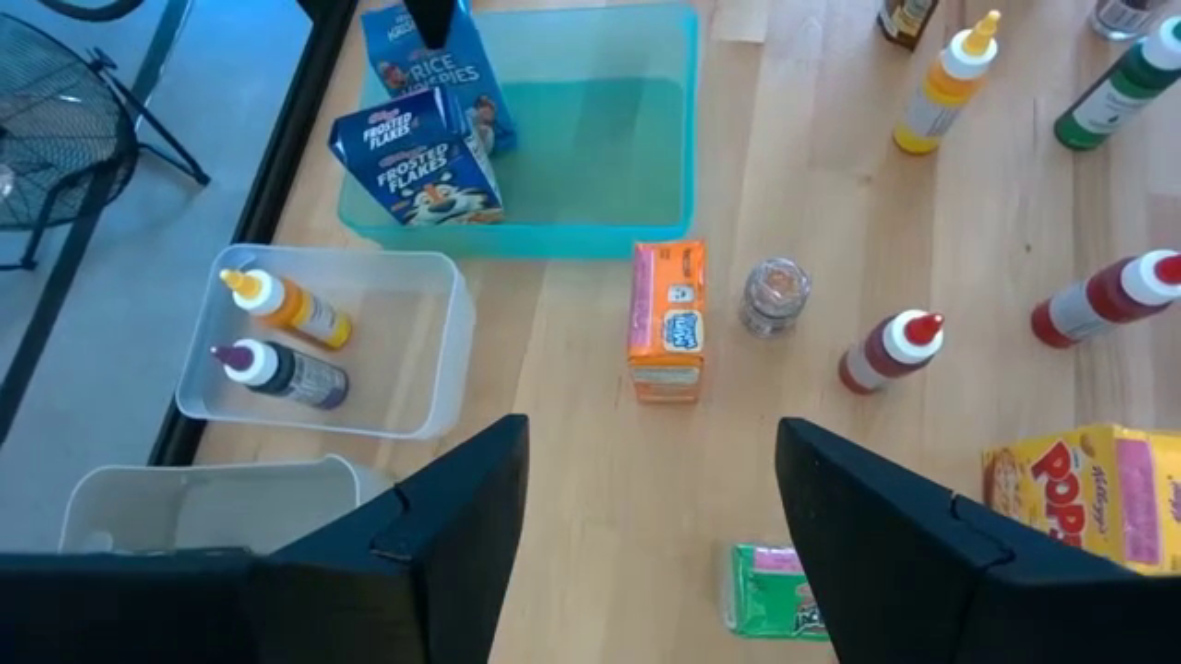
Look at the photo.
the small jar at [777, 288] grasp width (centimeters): 3.7
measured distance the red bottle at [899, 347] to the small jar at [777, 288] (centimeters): 8.3
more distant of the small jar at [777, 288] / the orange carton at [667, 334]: small jar
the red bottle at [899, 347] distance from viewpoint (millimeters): 324
